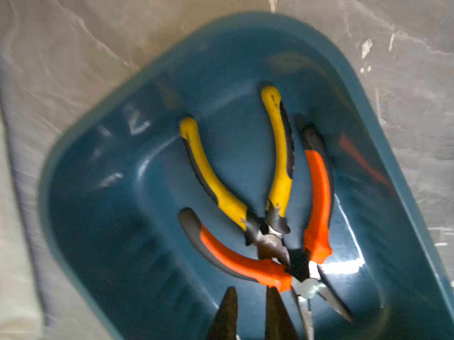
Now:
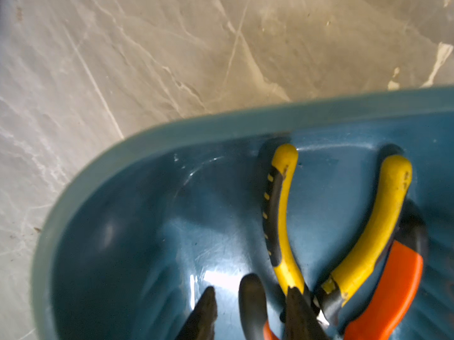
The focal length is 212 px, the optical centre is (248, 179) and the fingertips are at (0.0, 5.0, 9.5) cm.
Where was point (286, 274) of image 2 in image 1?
[226, 207]
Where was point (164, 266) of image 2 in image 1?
[150, 238]
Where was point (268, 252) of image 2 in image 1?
[209, 196]
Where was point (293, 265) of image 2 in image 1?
[230, 199]
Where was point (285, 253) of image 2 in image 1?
[219, 191]
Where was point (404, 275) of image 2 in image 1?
[316, 173]
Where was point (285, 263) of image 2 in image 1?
[221, 199]
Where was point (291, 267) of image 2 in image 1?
[228, 200]
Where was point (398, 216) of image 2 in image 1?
[284, 130]
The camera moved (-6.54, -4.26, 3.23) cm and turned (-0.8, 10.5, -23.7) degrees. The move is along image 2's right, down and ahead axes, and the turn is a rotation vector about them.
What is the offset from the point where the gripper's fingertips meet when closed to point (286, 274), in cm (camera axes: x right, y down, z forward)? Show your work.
Same point in image 1: (226, 207)
Lens distortion: small
With the camera's turn undone = (226, 207) rotated by (0.8, -10.5, 23.7) degrees = (177, 185)
Disparity in x = 177 − 286 = -109 px
Pixels from centre = 177 − 248 = -71 px
Depth = (focal length × move right − pixels from centre × move ahead) / disparity = (212 × (-6.54) − (-71) × 3.23) / (-109) = (-1386.48 − (-229.33)) / (-109) = -1157.15 / (-109) = 10.6 cm
Right of the camera ≈ 1.9 cm
Down from the camera ≈ 4.5 cm
Offset = (right, down, depth) − fingertips = (1.9, 4.5, 10.6) − (0.0, 5.0, 9.5) = (1.9, -0.5, 1.1) cm
Would closing now pinch that exact spot? maybe
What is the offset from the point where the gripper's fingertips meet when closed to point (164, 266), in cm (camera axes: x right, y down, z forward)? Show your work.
Same point in image 1: (150, 238)
Lens distortion: small
With the camera's turn undone = (150, 238) rotated by (0.8, -10.5, 23.7) degrees = (82, 184)
Disparity in x = 82 − 164 = -82 px
Pixels from centre = 82 − 248 = -166 px
Depth = (focal length × move right − pixels from centre × move ahead) / disparity = (212 × (-6.54) − (-166) × 3.23) / (-82) = (-1386.48 − (-536.18)) / (-82) = -850.3 / (-82) = 10.4 cm
Right of the camera ≈ -4.1 cm
Down from the camera ≈ 4.0 cm
Offset = (right, down, depth) − fingertips = (-4.1, 4.0, 10.4) − (0.0, 5.0, 9.5) = (-4.1, -1.0, 0.9) cm
Would closing now pinch that exact spot? maybe
